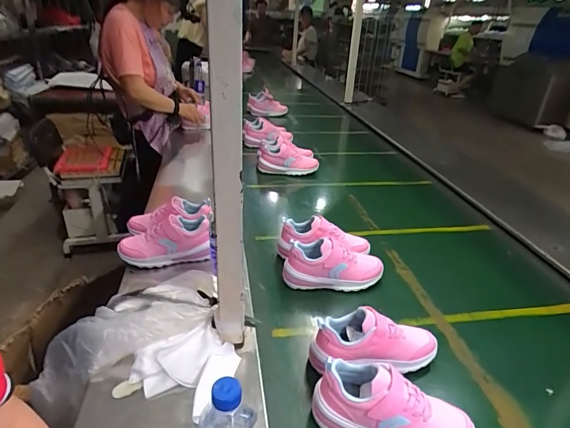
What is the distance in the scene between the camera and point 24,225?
229.6cm

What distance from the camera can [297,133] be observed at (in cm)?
192.0

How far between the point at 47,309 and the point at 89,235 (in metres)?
1.095

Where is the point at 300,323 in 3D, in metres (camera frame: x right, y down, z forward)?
(0.030, 0.215, 0.755)

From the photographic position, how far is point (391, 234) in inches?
42.54

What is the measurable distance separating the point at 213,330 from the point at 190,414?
5.44 inches

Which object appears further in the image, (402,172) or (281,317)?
(402,172)

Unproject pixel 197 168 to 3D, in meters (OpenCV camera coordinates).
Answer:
(-0.373, -0.196, 1.653)

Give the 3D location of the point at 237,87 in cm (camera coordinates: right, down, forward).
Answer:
(-6.0, -15.9, 48.3)

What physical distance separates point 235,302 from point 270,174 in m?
0.846

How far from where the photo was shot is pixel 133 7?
1.612 meters

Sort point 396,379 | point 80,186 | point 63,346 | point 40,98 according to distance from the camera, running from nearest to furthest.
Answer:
point 396,379
point 63,346
point 80,186
point 40,98

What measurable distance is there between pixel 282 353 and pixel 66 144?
2.006m

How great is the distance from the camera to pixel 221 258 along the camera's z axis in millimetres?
586

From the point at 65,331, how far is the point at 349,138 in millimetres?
1499

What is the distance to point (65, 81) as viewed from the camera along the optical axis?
2.219 meters

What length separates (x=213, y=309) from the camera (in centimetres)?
67.2

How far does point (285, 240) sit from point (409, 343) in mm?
386

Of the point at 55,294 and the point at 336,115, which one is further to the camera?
the point at 336,115

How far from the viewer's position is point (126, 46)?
4.857ft

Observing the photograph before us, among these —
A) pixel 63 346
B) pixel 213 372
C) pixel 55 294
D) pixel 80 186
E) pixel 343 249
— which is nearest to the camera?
pixel 213 372

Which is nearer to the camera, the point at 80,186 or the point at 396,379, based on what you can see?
the point at 396,379

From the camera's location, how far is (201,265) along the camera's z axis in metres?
0.896
